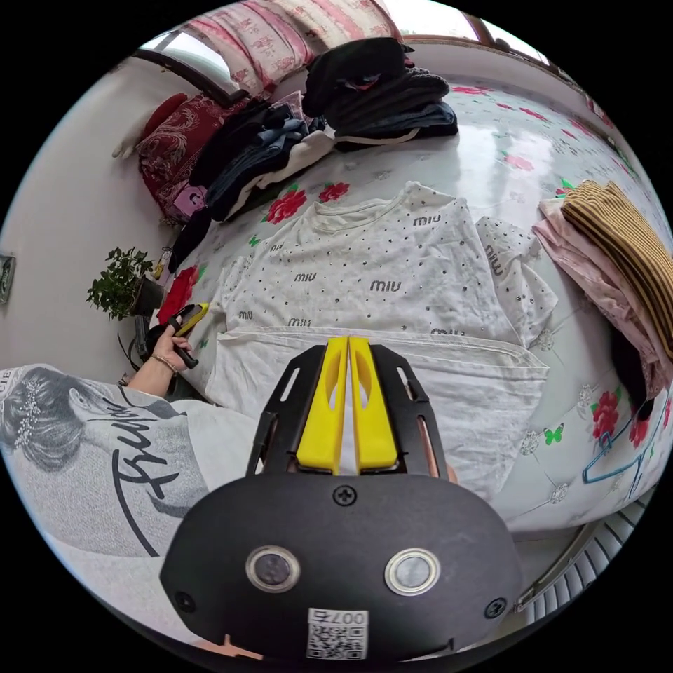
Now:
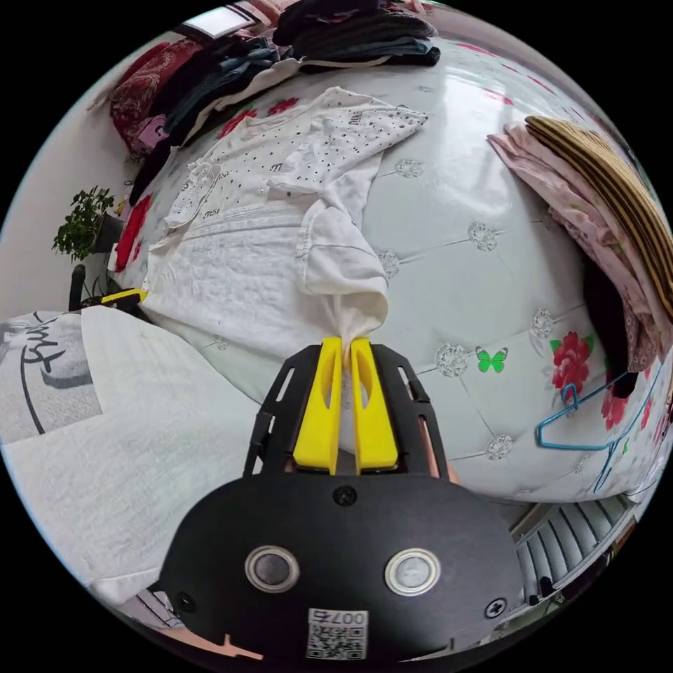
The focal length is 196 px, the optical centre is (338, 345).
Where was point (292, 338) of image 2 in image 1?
hidden
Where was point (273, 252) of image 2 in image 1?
hidden
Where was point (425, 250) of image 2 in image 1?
[507, 360]
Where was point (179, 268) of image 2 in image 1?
[251, 361]
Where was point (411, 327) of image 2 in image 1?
[501, 425]
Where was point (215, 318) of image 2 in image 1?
hidden
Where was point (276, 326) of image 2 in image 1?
hidden
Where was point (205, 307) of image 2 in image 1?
hidden
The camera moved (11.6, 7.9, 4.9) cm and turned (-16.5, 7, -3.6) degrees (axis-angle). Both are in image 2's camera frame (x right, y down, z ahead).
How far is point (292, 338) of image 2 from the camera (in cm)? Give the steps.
Same point in image 1: hidden, so can't triangulate
Depth by eye ≈ 25.4 cm
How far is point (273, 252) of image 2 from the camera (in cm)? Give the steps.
Same point in image 1: hidden, so can't triangulate
Depth by eye ≈ 26.3 cm
